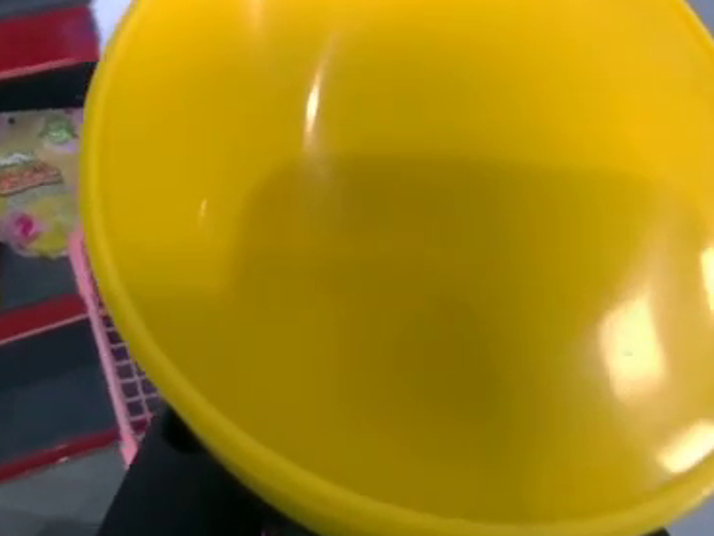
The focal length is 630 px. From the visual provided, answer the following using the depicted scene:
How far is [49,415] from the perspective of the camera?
109.4 centimetres

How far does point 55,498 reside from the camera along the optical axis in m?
1.131

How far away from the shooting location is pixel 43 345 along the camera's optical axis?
1138 millimetres

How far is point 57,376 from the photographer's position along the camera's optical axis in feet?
3.680

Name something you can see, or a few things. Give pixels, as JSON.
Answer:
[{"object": "yellow-lidded can", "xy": [434, 229]}]

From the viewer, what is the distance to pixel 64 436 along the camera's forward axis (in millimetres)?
1086

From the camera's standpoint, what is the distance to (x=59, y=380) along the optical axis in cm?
111.9

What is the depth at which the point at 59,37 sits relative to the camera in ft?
1.574

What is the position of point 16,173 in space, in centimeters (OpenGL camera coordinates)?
(-40.1, 11.1, -71.4)

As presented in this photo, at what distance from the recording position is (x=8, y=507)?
110.7 centimetres
